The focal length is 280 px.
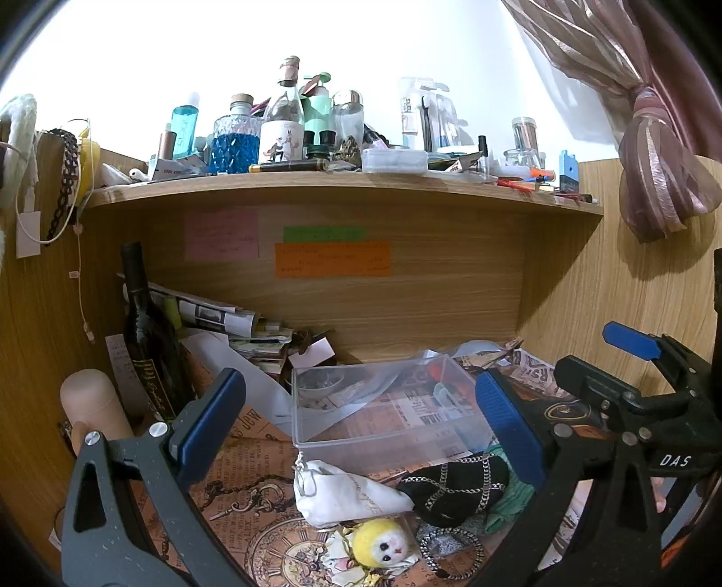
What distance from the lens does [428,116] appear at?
400mm

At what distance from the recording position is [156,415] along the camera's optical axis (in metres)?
0.250

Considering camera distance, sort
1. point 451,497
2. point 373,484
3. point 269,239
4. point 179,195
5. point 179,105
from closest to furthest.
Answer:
point 451,497, point 373,484, point 179,195, point 179,105, point 269,239

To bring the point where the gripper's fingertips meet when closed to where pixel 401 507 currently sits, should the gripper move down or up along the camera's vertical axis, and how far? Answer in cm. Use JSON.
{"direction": "down", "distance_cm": 16.9}

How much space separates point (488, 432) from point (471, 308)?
291mm

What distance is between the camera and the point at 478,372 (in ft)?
1.773

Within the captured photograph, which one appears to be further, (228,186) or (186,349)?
(186,349)

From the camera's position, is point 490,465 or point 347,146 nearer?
point 490,465

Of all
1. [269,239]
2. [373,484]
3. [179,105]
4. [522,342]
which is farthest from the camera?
[522,342]

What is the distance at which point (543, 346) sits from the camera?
0.481 meters

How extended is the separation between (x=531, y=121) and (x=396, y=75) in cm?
28.7

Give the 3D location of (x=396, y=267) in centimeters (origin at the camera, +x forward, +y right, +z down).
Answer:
(50.0, 6.4, -4.4)

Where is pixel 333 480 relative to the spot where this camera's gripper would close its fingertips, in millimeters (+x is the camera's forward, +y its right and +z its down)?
(81, -25, 137)

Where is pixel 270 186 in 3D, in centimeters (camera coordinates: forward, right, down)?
(23.9, -8.5, -9.9)

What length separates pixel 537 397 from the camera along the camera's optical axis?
1.341ft

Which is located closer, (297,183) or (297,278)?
(297,183)

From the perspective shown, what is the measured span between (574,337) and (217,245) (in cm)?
66.2

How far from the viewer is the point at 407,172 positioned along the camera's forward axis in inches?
9.56

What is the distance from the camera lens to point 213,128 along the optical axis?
0.821 feet

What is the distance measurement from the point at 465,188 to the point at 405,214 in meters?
0.215

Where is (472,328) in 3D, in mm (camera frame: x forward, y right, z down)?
(557, 237, 76)

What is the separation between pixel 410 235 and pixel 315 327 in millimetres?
239

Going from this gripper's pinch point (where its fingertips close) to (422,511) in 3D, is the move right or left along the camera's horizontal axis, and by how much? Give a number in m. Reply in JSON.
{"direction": "right", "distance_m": 0.056}

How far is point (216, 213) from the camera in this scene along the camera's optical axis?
0.422m

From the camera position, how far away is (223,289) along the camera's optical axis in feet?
1.493

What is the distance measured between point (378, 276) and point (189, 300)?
31.8 centimetres

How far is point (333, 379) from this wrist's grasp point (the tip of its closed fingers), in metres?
0.310
